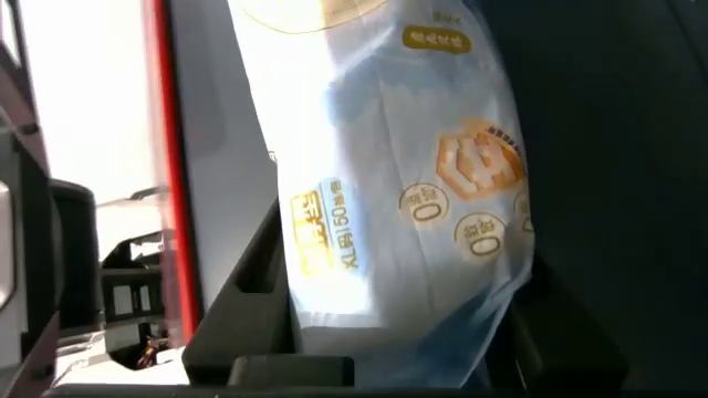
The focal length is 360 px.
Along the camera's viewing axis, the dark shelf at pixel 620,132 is 19.2 centimeters out.
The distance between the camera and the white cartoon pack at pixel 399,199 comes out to 7.7 centimeters.
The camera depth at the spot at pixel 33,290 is 30.5 centimeters.
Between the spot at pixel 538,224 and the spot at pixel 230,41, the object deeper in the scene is the spot at pixel 230,41.
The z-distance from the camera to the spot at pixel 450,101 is 8.1 centimeters.
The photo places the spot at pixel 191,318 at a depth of 19.0 centimeters.
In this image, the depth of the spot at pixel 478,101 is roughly 8.2 centimeters.
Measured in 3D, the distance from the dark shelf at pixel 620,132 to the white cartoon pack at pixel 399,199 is 17.9 centimeters.
